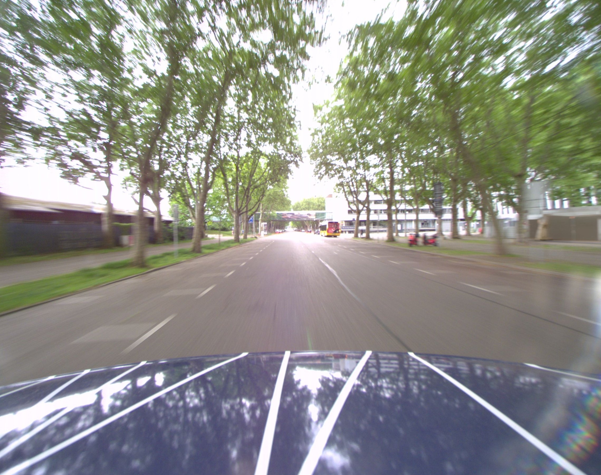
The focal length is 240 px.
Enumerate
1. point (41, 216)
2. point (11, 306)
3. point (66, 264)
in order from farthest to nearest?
point (41, 216) > point (66, 264) > point (11, 306)

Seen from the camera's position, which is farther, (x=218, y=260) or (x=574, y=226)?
(x=574, y=226)

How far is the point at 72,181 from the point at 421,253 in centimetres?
2618

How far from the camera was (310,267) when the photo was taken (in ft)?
34.8

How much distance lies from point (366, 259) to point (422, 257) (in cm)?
418

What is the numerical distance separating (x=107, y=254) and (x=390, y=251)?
814 inches

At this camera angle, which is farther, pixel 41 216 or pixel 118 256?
pixel 41 216

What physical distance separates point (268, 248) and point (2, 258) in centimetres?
1599

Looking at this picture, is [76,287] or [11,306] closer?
[11,306]

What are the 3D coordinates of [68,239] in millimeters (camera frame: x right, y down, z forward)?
(-16267, 129, 15955)

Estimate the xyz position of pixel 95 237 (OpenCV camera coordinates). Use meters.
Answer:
(-16.37, -0.01, 18.26)

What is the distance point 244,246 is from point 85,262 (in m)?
15.3

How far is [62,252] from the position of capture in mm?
15465

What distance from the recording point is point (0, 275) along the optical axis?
9066 millimetres

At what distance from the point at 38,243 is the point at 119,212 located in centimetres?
1678

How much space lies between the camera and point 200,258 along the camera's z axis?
55.5 ft

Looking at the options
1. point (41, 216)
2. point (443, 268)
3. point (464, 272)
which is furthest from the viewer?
point (41, 216)

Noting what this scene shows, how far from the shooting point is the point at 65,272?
9932mm

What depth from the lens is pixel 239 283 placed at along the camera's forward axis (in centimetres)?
762

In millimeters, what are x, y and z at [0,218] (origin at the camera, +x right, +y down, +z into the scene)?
(-14622, -917, 10914)

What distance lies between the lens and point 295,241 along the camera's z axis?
1228 inches

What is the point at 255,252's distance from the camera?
61.0 feet

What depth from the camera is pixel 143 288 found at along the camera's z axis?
7.74 m
